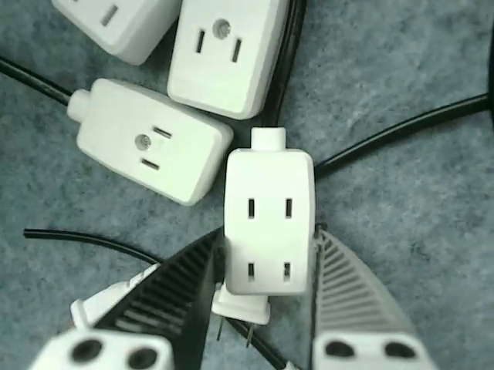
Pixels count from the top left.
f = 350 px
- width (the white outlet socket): 3 centimeters
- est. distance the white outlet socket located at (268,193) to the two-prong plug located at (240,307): 5 centimeters
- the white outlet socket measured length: 5 centimeters
